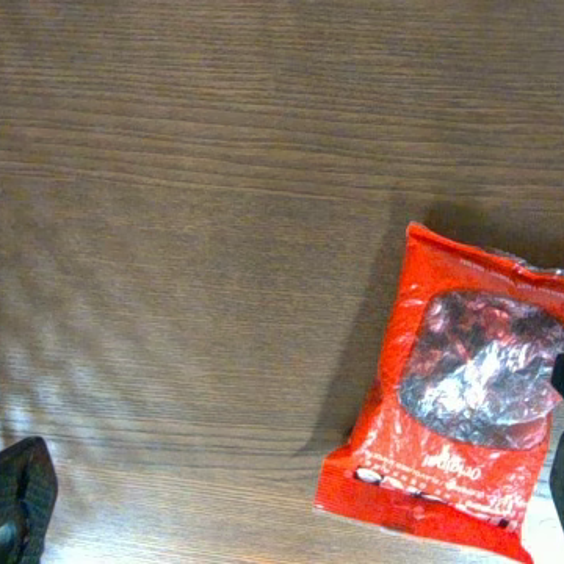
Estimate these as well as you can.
Input: Going by the picture from the wrist, should the gripper shift up or shift down to point at the red snack bag near x=433, y=472?
Output: down
Input: Relative to the gripper, how far over to the left or right is the red snack bag near x=433, y=472?
Output: right 6.6cm
Input: Suppose you drive the end effector forward by 30cm. Would you still come up short of the red snack bag near x=433, y=472? (yes/no)
Output: no
